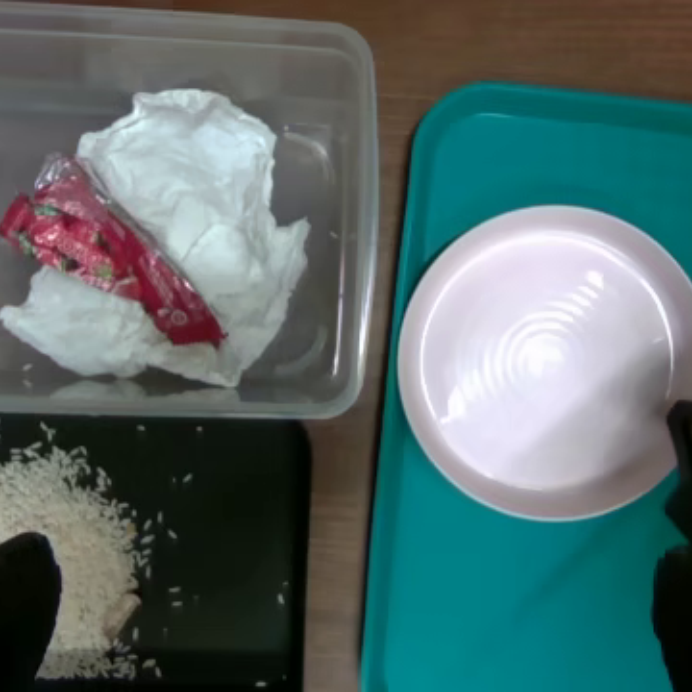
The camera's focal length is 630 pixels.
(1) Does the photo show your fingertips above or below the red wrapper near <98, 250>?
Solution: below
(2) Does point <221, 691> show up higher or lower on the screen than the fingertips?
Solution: lower
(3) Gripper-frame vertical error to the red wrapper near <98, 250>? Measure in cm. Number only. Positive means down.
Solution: 3.4
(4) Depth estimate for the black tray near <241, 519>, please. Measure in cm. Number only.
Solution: 38.4
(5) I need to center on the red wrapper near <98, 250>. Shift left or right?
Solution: left
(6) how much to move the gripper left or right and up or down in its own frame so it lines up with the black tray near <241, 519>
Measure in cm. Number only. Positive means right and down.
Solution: -7.3, 19.2
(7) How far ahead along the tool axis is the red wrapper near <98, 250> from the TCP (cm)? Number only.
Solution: 26.9
